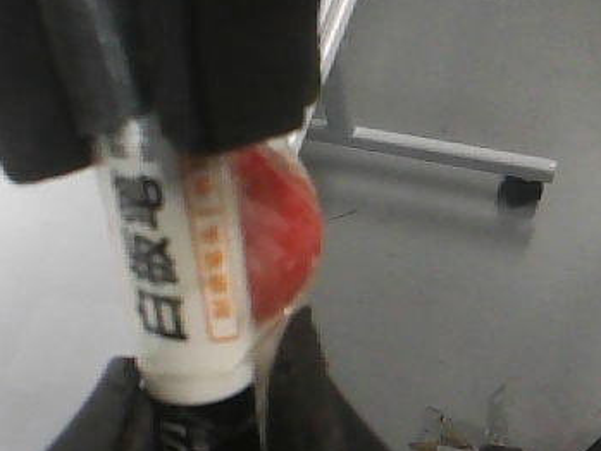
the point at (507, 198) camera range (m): 1.25
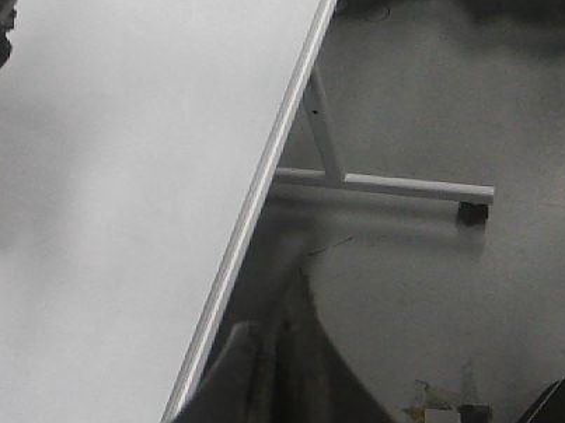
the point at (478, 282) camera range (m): 1.23
